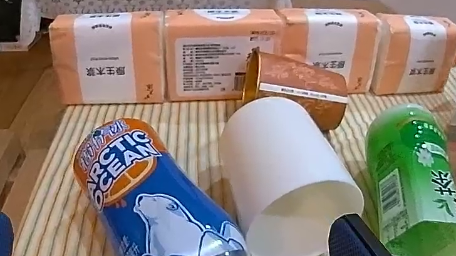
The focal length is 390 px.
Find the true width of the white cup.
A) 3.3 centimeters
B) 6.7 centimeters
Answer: B
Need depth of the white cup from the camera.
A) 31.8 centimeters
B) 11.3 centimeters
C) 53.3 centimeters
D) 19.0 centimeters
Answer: D
